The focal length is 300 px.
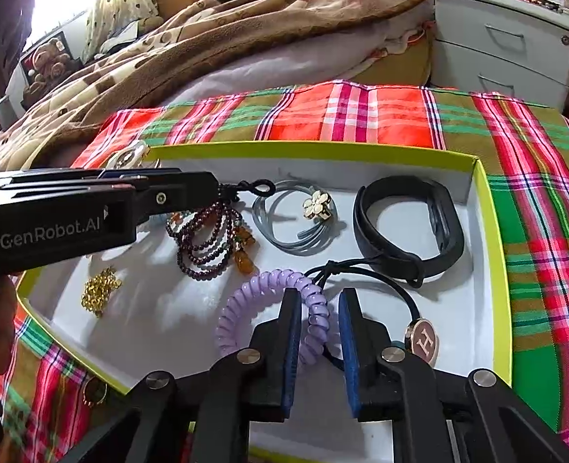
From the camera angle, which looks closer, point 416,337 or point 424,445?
point 424,445

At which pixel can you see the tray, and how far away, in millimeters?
(494, 237), 105 millimeters

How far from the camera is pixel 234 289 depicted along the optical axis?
15.2cm

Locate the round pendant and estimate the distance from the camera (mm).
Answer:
(422, 338), 106 mm

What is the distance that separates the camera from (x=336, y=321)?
12.8 centimetres

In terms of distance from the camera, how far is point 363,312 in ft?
0.427

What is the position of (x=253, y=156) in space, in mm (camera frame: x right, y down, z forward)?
(-20, -48, 186)

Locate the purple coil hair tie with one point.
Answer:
(270, 310)

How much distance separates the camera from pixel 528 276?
117mm

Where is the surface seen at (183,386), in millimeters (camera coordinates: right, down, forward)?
(-29, 43, 72)

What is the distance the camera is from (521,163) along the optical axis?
0.530 feet

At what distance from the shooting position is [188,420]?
66 millimetres

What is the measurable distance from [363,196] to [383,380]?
10.5cm

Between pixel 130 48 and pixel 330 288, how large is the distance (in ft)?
3.917

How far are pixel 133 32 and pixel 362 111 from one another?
7.751ft

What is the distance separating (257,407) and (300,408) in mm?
55

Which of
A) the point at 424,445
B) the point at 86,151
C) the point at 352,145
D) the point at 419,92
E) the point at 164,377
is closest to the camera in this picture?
the point at 424,445

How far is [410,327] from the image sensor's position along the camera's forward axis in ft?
0.361

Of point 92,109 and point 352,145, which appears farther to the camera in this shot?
point 92,109

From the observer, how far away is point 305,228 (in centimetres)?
16.7
